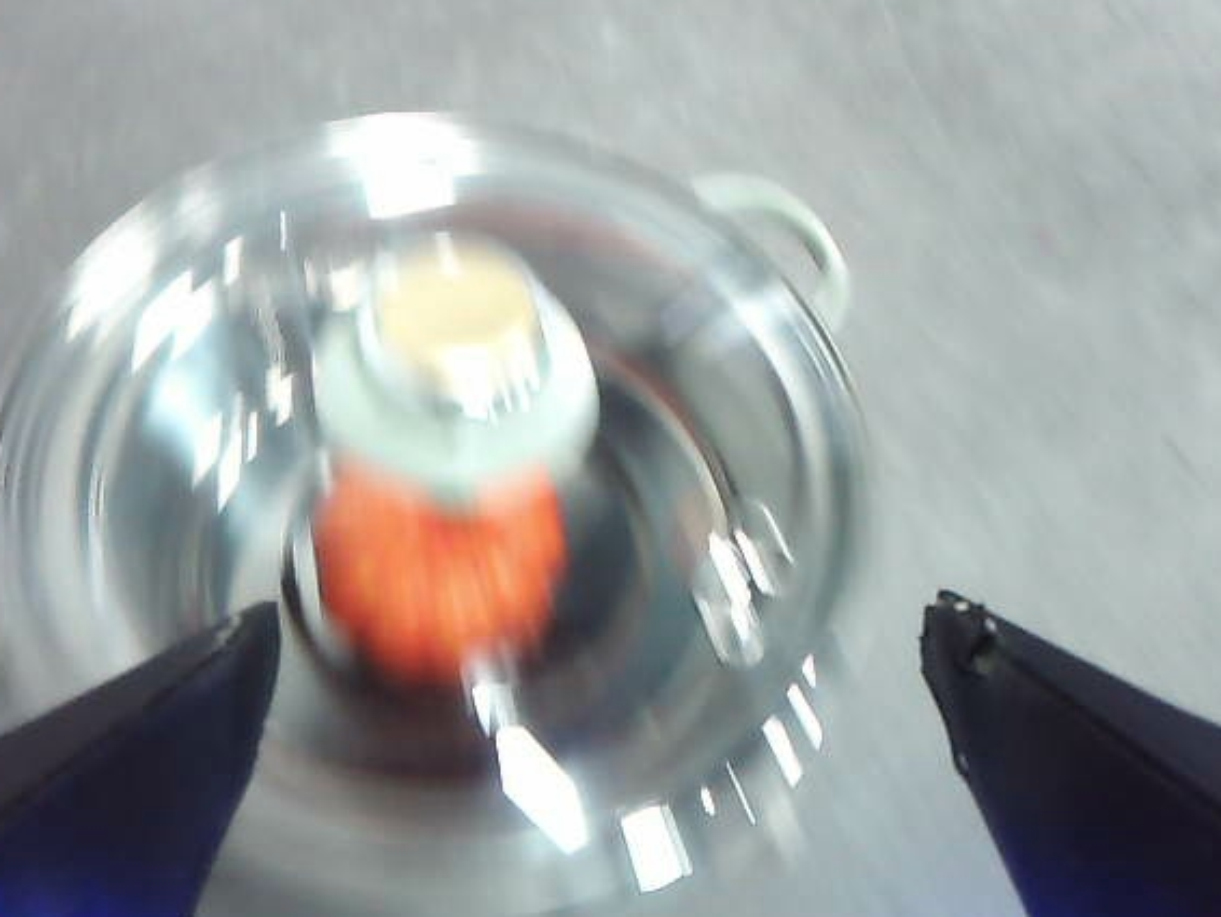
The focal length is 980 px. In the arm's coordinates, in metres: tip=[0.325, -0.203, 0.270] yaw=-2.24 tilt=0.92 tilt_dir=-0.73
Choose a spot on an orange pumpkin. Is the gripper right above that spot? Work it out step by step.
Orange pumpkin: pixel (430, 572)
Going straight down, the gripper lands at: (569, 817)
Gap right in the picture ≈ -0.042 m
Gap up in the picture ≈ 0.076 m
Picture right, in the arm's axes = (cos(yaw), sin(yaw)) = (cos(-2.24), sin(-2.24)) = (-0.620, -0.784)
Picture up, in the arm's axes = (-sin(yaw), cos(yaw)) = (0.784, -0.620)
Move = gap right × picture right + gap up × picture up = -0.042 × (-0.620, -0.784) + 0.076 × (0.784, -0.620) = (0.086, -0.014) m
New position = tip + move = (0.325, -0.203) + (0.086, -0.014) = (0.411, -0.217) m
Distance to move = √(0.086² + (-0.014)²) = 0.087 m
Lined up (within 0.02 m)? 0.087 ≥ 0.02, so no
